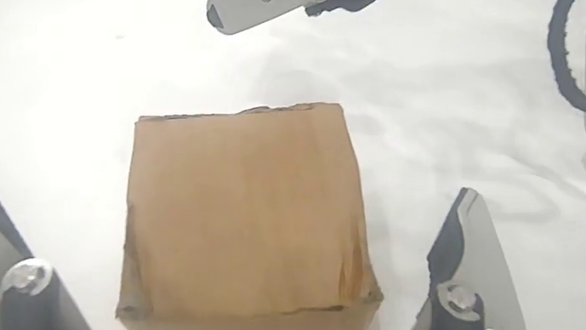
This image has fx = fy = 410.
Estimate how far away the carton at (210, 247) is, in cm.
12.7
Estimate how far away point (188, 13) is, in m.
0.36
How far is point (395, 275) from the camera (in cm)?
20.2
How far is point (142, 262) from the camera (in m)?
0.12
